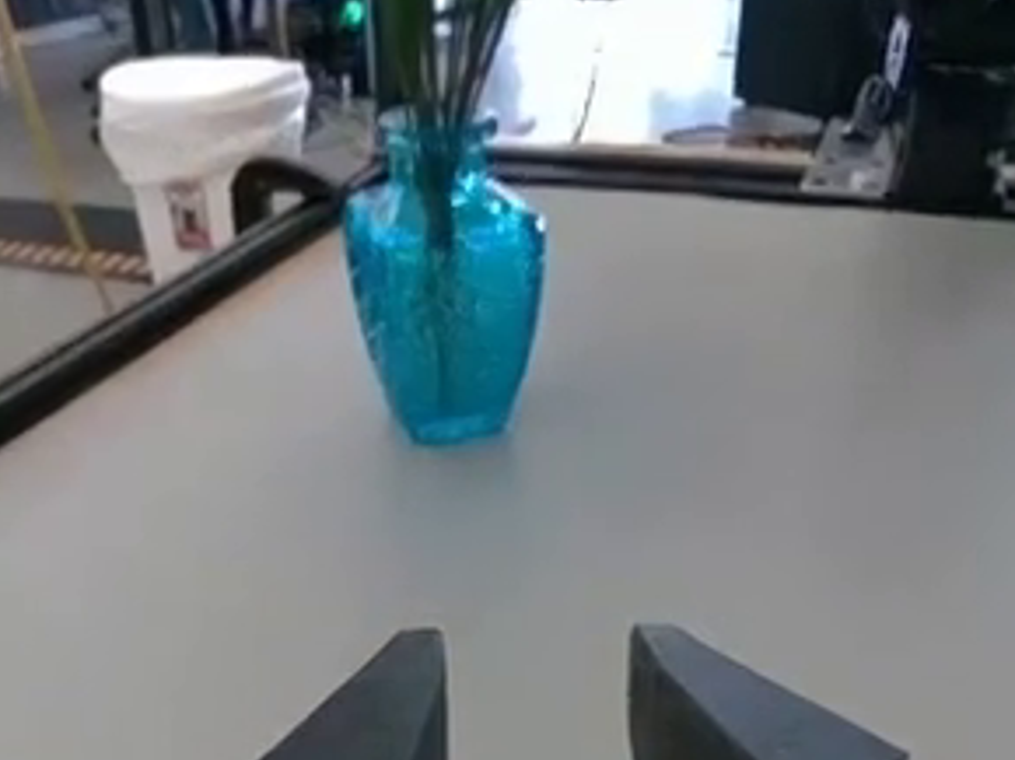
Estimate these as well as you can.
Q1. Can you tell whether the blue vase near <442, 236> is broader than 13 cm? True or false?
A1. False.

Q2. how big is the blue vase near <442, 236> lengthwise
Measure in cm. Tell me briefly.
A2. 12.5 cm or so.

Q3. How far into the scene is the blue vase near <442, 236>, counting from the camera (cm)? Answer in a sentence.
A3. It's 43.1 cm away.

